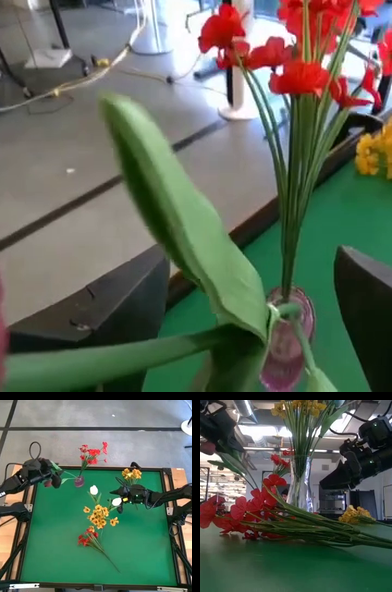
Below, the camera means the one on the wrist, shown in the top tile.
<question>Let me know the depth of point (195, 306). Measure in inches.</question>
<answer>approx. 14.8 in</answer>
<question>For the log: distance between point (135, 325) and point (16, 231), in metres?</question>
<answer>approx. 1.919 m</answer>
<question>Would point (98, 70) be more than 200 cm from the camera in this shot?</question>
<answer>yes</answer>
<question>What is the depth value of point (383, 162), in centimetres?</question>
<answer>approx. 50.8 cm</answer>
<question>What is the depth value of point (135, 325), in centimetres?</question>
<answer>approx. 7.6 cm</answer>
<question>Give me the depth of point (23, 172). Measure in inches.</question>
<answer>approx. 85.3 in</answer>
